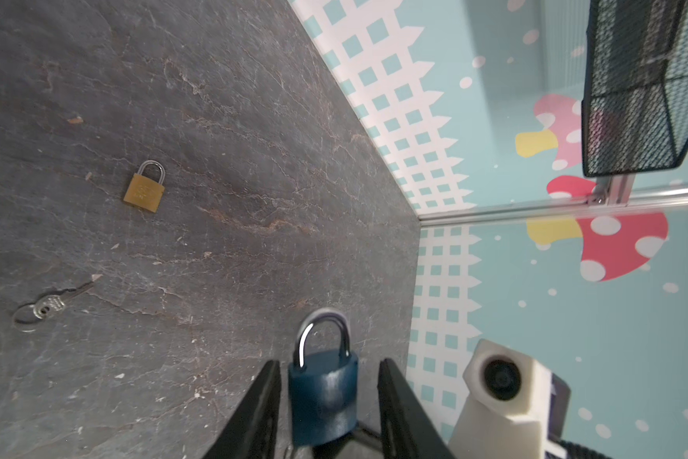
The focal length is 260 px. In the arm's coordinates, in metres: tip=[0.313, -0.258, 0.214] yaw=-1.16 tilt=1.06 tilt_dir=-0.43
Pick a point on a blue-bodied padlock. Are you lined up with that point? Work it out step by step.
Blue-bodied padlock: pixel (323, 373)
Spot straight below the gripper: (324, 377)
Offset right in the picture ≈ -0.007 m
Offset up in the picture ≈ 0.004 m
Picture right, in the arm's axes = (cos(yaw), sin(yaw)) = (cos(-1.16), sin(-1.16)) = (0.399, -0.917)
Picture up, in the arm's axes = (-sin(yaw), cos(yaw)) = (0.917, 0.399)
Move = offset right · picture right + offset up · picture up = -0.007 · (0.399, -0.917) + 0.004 · (0.917, 0.399) = (0.001, 0.008) m
Target = tip + move = (0.313, -0.258) + (0.001, 0.008) = (0.314, -0.250) m
Length of the move = √(0.001² + 0.008²) = 0.008 m
Lined up (within 0.02 m)? 0.008 < 0.02, so yes
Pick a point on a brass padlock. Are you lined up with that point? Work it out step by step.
Brass padlock: pixel (144, 192)
Spot straight below the gripper: (324, 377)
Offset right in the picture ≈ 0.000 m
Offset up in the picture ≈ 0.097 m
Picture right, in the arm's axes = (cos(yaw), sin(yaw)) = (cos(-1.16), sin(-1.16)) = (0.399, -0.917)
Picture up, in the arm's axes = (-sin(yaw), cos(yaw)) = (0.917, 0.399)
Move = offset right · picture right + offset up · picture up = 0.000 · (0.399, -0.917) + 0.097 · (0.917, 0.399) = (0.089, 0.039) m
Target = tip + move = (0.313, -0.258) + (0.089, 0.039) = (0.402, -0.219) m
Length of the move = √(0.089² + 0.039²) = 0.097 m
Lined up (within 0.02 m)? 0.097 ≥ 0.02, so no
